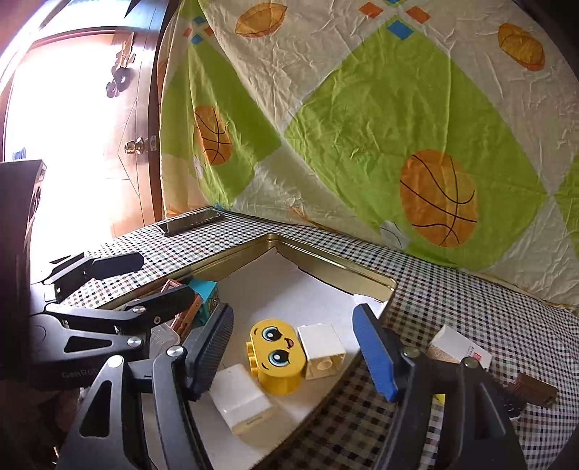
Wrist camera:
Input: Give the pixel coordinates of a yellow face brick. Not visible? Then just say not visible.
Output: (x=274, y=355)
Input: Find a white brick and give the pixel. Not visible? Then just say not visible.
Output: (x=321, y=349)
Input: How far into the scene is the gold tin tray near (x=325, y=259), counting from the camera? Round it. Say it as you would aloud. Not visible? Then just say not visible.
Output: Twelve inches
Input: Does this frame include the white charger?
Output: Yes
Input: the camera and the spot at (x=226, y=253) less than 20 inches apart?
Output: Yes
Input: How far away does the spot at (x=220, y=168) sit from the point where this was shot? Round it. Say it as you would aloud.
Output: Nineteen inches
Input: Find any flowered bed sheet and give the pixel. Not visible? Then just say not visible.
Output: not visible
